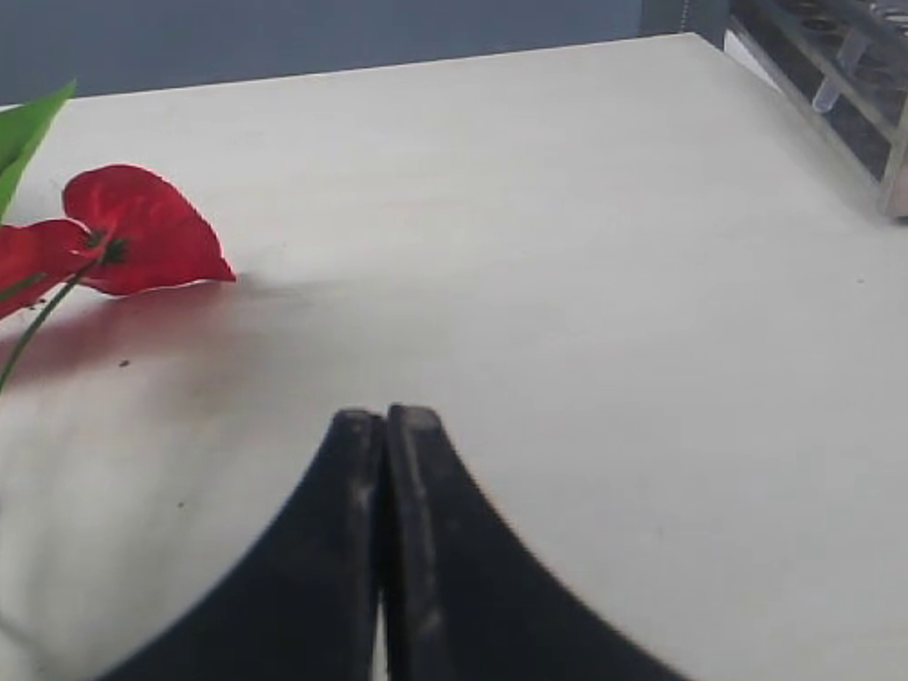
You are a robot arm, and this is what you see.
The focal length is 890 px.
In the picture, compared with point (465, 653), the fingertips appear higher.
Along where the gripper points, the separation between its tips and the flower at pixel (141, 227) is 27.8 cm.
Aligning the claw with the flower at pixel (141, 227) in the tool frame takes 10.9 cm left and 6.5 cm down.
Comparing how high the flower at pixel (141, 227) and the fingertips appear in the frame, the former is higher.
